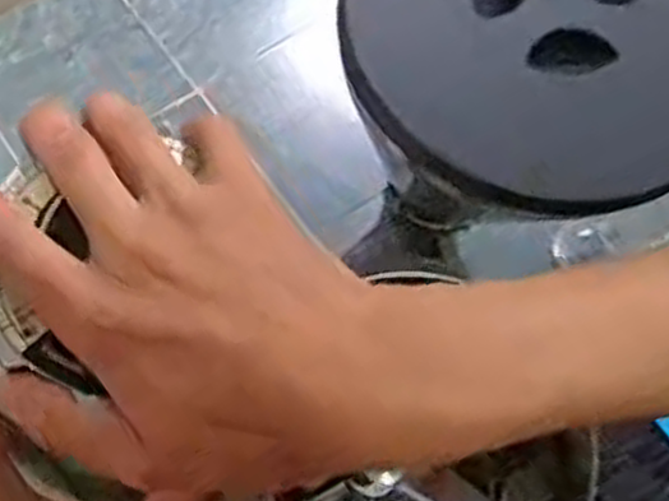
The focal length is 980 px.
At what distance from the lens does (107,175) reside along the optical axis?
0.331 metres

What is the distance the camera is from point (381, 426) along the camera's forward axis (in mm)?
313

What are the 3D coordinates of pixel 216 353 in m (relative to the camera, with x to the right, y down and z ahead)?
(-0.038, 0.032, 0.301)

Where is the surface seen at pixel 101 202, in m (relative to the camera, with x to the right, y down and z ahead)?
(-0.081, -0.017, 0.326)

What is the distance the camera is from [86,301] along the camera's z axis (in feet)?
1.007

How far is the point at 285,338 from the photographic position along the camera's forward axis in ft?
0.997

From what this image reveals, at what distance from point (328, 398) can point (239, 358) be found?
0.030 m

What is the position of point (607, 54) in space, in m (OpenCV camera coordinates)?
(0.128, -0.097, 0.513)

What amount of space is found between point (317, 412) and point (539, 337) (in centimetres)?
8.7

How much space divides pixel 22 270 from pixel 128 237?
40mm

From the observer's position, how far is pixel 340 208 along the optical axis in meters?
0.753

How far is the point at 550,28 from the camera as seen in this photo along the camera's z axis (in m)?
0.519

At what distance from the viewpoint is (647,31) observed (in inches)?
20.72

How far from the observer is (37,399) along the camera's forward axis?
32.8 centimetres

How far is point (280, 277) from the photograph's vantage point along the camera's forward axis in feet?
1.039
